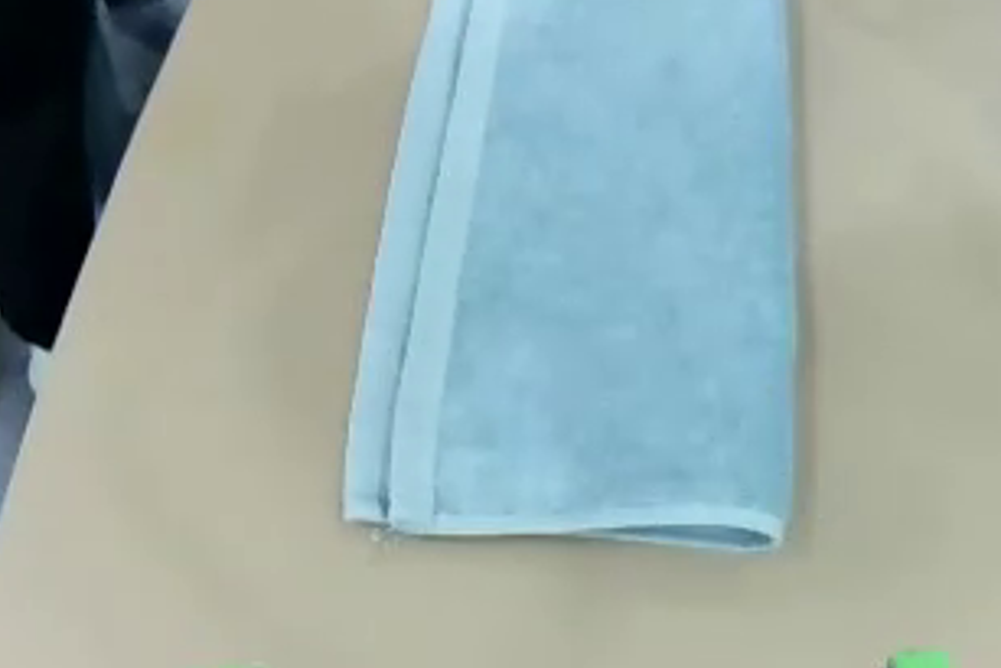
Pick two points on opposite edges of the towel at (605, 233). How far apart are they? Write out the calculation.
Real span ~ 18.2 cm
Endpoints: (384, 223), (794, 243)
Span in the image = sqrt((794 - 384)**2 + (243 - 223)**2) = 410 px
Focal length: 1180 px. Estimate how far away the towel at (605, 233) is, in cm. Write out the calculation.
Depth = focal length * real span / span in the image = 1180 * 18.2 / 410 = 52.4 cm
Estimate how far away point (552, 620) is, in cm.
44.2
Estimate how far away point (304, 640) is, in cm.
43.3
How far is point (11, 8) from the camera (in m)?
0.78
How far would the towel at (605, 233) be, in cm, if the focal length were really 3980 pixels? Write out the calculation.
Depth = focal length * real span / span in the image = 3980 * 18.2 / 410 = 176.7 cm
